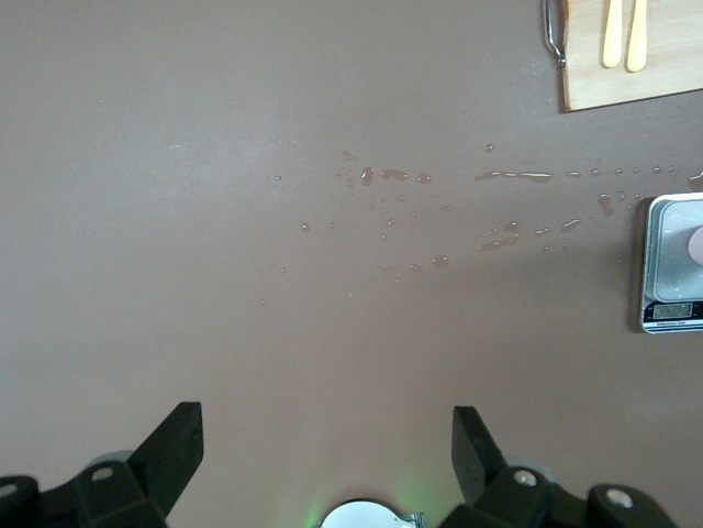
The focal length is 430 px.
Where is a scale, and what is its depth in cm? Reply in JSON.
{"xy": [672, 281], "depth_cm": 59.2}
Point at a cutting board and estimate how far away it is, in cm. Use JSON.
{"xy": [672, 70], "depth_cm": 55.9}
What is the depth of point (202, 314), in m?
0.66
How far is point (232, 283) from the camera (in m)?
0.64
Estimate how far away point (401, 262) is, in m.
0.63
